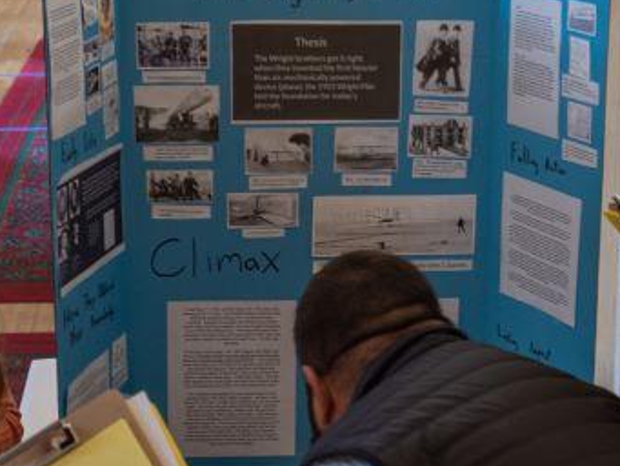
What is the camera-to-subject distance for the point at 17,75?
1057 cm

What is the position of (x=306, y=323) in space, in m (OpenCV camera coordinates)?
(0.00, 0.12, 2.05)

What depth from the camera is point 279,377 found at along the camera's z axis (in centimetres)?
337

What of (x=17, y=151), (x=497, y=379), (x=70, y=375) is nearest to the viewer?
(x=497, y=379)

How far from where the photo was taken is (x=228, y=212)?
328 centimetres

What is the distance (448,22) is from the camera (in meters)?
3.24

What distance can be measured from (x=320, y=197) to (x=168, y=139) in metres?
0.34

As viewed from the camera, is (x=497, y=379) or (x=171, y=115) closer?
(x=497, y=379)

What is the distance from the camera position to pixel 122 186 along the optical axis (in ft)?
10.5

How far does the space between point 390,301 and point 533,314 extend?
4.16 ft

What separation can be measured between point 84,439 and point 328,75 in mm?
1627

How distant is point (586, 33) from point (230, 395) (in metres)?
1.07

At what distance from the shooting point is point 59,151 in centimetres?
285

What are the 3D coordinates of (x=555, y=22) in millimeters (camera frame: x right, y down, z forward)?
(462, -395, 3040)

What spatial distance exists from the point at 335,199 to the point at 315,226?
71 millimetres

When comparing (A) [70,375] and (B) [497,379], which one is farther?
(A) [70,375]

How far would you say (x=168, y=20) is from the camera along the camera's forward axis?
315 centimetres

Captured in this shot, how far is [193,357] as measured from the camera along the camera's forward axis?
3336 mm

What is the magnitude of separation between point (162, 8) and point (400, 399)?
1.51 meters

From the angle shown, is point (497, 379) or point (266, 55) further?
point (266, 55)

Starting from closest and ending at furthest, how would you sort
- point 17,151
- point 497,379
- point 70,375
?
point 497,379 < point 70,375 < point 17,151

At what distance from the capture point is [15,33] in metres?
12.3

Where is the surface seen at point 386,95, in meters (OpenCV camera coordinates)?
(0.16, -0.28, 3.27)
